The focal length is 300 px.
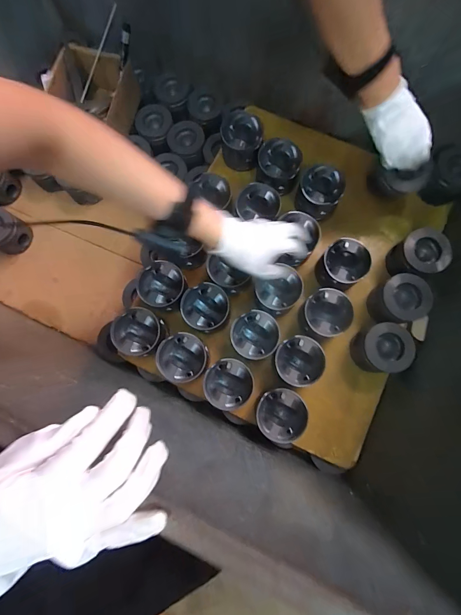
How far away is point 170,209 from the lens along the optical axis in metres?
0.373

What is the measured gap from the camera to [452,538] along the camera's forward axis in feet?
1.163

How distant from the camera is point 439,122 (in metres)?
0.567

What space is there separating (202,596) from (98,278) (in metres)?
0.890

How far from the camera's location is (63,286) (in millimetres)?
739

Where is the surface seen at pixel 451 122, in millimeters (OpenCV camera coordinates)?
(408, -341, 559)

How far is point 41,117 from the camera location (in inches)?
11.04

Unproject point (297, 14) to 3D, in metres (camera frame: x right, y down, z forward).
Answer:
(0.125, -0.544, 0.567)

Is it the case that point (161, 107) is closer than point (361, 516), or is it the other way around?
point (361, 516)

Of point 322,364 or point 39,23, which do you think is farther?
point 39,23

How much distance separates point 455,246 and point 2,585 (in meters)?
0.883

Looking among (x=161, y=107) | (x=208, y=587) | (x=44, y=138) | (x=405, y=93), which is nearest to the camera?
(x=44, y=138)

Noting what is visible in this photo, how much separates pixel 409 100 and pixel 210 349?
0.539m

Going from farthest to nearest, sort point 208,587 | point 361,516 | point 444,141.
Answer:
point 208,587 > point 444,141 > point 361,516

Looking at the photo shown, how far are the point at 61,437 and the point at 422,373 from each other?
21.98 inches

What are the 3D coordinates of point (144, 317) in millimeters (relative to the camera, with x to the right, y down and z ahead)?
(-159, 18, 567)

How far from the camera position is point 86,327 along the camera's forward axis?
72.6 centimetres

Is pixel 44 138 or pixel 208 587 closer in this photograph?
pixel 44 138

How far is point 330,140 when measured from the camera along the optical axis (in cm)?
70.6

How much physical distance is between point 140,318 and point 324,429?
15.82 inches

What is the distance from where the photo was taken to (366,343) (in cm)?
55.9

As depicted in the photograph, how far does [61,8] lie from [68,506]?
1135mm

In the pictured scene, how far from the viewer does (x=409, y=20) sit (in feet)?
1.559
